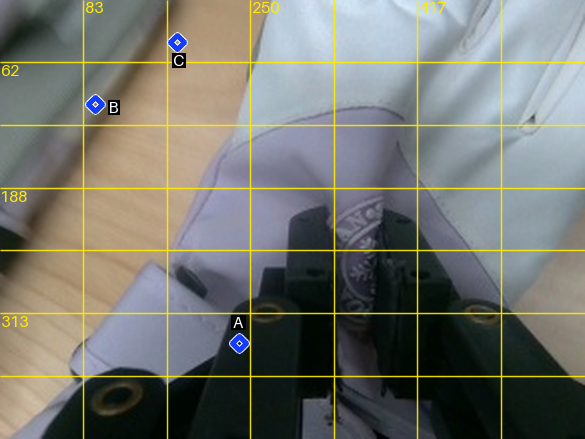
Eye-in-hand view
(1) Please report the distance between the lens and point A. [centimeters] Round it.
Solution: 6 cm
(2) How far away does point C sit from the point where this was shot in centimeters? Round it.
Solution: 22 cm
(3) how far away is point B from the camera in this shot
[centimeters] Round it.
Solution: 19 cm
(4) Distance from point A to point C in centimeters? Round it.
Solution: 19 cm
